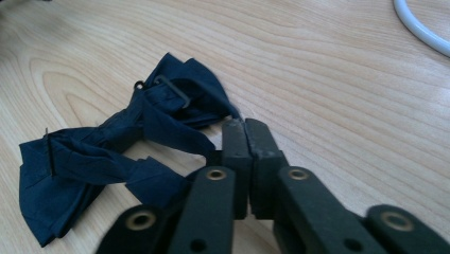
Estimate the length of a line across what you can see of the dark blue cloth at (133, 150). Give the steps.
Physical size ≈ 10.0 cm
Edges: (24, 217), (226, 93)
Apparent size = √((226 − 24)² + (217 − 93)²) = 237 px
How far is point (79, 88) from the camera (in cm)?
15.8
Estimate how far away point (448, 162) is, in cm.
9.4
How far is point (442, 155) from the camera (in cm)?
9.6
